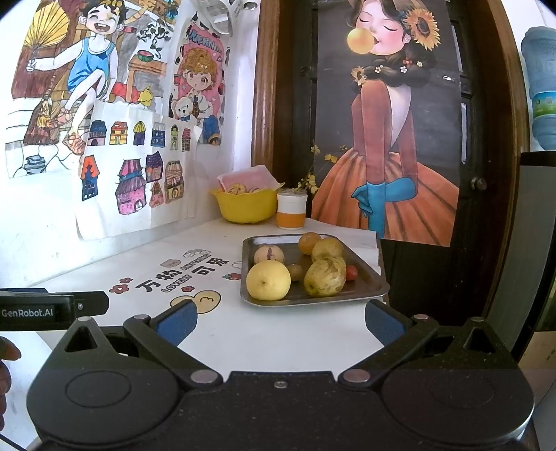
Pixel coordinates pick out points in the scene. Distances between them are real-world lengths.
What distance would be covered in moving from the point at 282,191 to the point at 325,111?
0.458 meters

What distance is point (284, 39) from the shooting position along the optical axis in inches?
29.82

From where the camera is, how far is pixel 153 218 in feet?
1.717

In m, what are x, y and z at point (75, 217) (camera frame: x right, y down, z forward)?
(-0.356, -0.038, 0.348)

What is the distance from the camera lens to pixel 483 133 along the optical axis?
2.384ft

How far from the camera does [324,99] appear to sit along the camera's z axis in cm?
90.6

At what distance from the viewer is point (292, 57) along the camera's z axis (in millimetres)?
860

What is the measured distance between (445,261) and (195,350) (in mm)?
1019

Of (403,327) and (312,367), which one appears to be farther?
(312,367)

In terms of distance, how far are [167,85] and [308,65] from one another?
0.649 metres

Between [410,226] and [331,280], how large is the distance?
760 mm

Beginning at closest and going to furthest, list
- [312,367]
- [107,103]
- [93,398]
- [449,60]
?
[93,398] → [312,367] → [107,103] → [449,60]

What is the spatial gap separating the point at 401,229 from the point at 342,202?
0.857ft

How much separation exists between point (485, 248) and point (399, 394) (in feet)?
3.348

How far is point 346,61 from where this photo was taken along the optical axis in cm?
83.5

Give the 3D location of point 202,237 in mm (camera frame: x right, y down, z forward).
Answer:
(-184, -4, 598)

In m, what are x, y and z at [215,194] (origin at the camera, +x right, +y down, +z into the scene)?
(-0.182, -0.127, 0.706)

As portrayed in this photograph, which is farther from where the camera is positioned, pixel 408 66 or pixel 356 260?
pixel 408 66

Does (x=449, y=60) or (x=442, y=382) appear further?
(x=449, y=60)

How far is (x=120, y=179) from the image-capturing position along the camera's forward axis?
427 millimetres

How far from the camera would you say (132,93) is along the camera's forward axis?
40.5 centimetres

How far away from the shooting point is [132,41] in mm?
349

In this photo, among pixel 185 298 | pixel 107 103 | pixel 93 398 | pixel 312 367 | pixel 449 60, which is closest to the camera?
pixel 93 398
